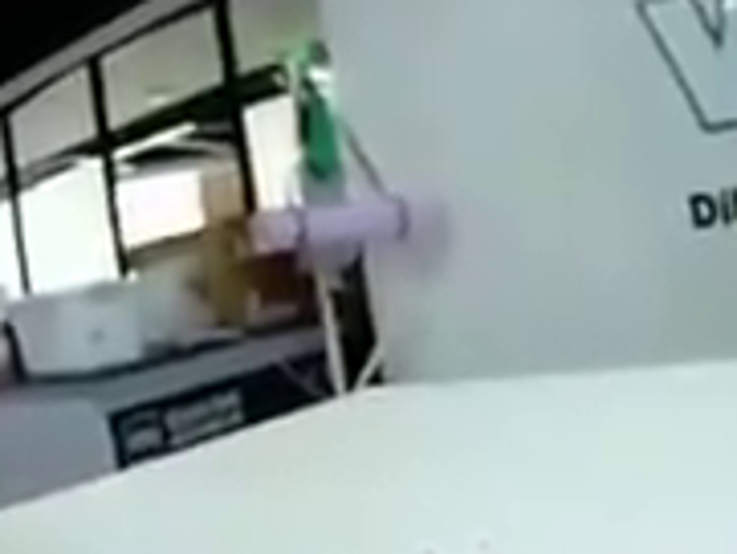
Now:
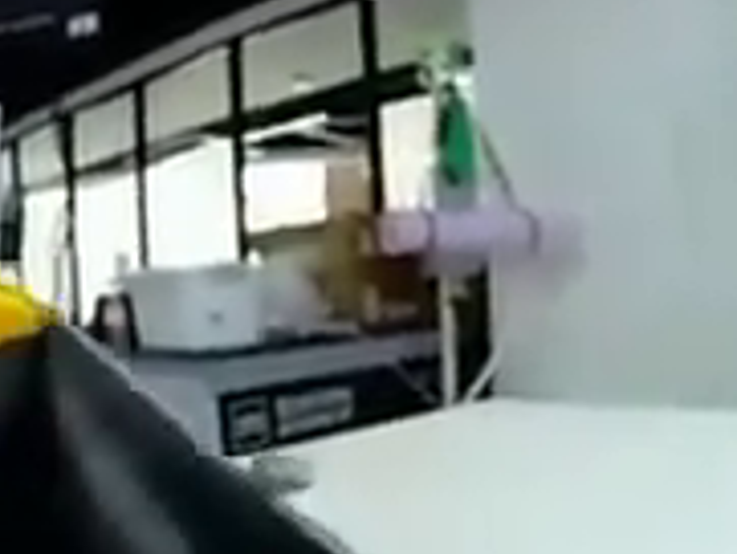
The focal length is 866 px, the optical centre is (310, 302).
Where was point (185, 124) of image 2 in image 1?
[53, 147]
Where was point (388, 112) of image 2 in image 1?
[251, 114]
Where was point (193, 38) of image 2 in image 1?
[53, 60]
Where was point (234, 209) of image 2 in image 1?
[109, 227]
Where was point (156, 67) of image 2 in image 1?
[19, 93]
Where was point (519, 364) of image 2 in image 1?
[404, 349]
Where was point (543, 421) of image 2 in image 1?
[426, 401]
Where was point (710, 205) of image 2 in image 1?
[578, 172]
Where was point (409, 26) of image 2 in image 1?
[264, 26]
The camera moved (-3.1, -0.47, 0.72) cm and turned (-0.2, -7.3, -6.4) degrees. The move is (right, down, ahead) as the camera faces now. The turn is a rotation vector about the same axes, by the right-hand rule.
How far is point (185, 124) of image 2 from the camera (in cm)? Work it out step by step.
Same point in image 1: (53, 147)
Lens distortion: too large to triangulate
Depth ≈ 514.1 cm
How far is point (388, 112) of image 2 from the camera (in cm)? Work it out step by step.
Same point in image 1: (251, 114)
Lens distortion: small
Corrected for the turn = (251, 114) rotated by (0.2, 7.3, 6.4) degrees = (383, 111)
Disparity in x = 383 - 388 = -5 px, too small to triangulate
Depth ≈ 408.2 cm
